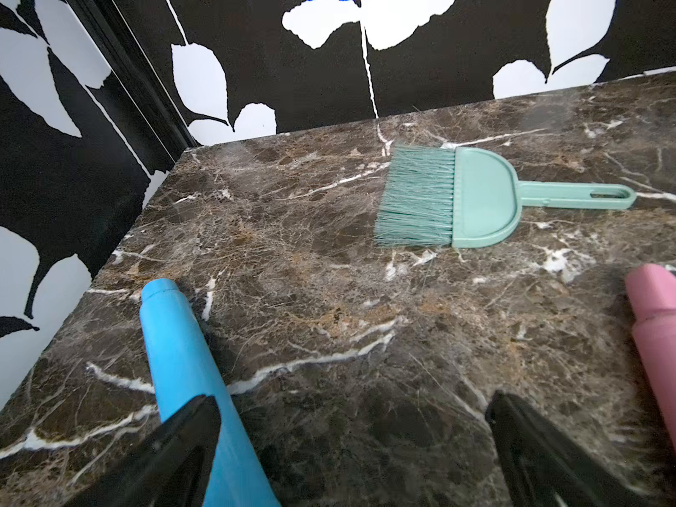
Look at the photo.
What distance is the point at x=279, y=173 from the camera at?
338 millimetres
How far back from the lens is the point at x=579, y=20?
309 millimetres
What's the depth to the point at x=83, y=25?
325 millimetres
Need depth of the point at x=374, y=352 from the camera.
182 millimetres
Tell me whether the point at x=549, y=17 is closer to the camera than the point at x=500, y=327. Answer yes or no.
no
